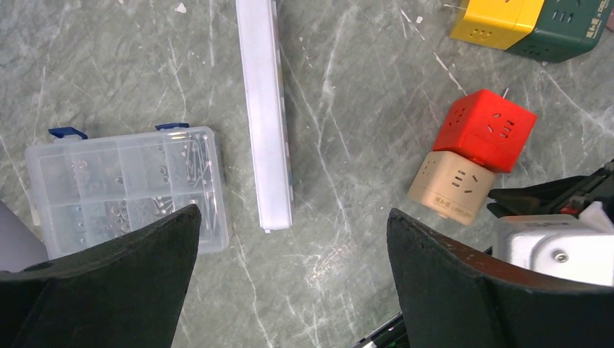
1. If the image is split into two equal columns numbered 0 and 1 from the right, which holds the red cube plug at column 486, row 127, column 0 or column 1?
column 0
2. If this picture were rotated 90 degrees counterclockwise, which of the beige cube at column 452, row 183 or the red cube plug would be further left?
the red cube plug
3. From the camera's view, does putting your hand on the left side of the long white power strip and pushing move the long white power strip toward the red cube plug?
yes
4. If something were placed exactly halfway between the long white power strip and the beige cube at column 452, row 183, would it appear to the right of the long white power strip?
yes
